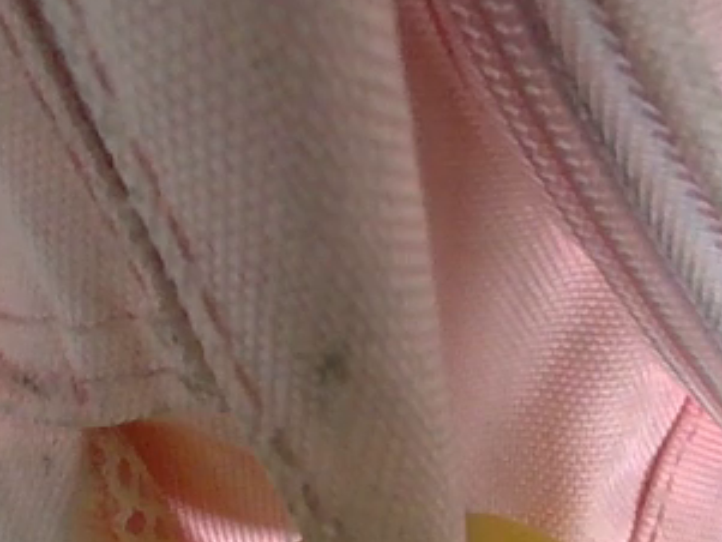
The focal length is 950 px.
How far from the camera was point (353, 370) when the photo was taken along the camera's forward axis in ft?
0.221

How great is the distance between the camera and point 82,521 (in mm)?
93

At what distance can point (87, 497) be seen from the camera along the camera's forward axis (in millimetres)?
93

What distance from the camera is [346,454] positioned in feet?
0.228

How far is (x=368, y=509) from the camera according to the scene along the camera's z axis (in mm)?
70

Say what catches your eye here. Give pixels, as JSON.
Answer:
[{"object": "student bag", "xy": [432, 121]}]

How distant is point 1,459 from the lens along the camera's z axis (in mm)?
94
